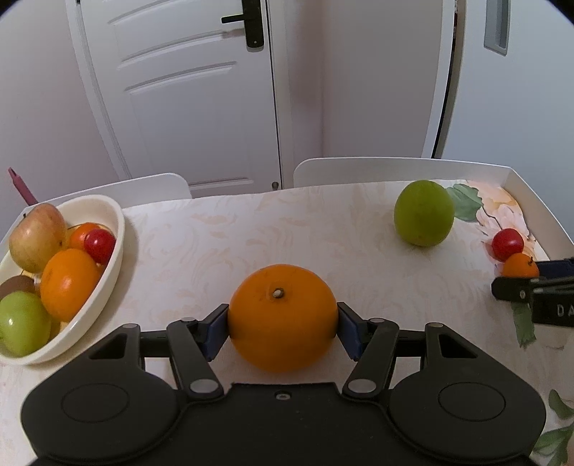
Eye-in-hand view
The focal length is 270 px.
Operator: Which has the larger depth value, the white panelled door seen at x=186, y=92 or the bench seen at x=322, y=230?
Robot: My answer is the white panelled door.
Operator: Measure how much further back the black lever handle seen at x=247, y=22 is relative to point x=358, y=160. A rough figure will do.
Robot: 453 mm more distance.
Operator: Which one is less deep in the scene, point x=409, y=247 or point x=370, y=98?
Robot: Point x=409, y=247 is closer to the camera.
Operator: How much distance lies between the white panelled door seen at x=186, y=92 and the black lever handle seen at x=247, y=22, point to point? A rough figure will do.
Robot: It's about 378 mm.
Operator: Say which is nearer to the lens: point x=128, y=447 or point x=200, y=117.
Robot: Point x=128, y=447.
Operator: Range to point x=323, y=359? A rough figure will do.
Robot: Depth: 151 mm.
